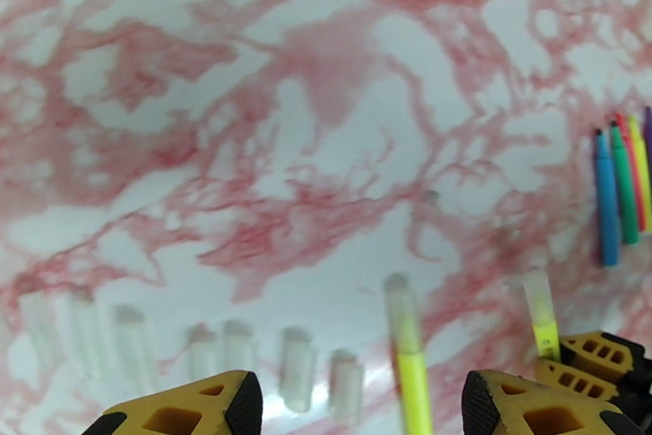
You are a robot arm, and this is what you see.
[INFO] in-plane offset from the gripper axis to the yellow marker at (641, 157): 27 cm right and 3 cm down
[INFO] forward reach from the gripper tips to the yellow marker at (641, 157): 24 cm
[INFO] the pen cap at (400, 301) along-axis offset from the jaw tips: 11 cm
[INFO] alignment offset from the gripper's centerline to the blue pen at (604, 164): 20 cm right and 3 cm down
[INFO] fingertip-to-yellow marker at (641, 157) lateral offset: 27 cm right
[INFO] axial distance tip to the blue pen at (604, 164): 21 cm
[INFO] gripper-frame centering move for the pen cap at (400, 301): 2 cm right and 7 cm down
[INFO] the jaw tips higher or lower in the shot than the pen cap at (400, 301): lower
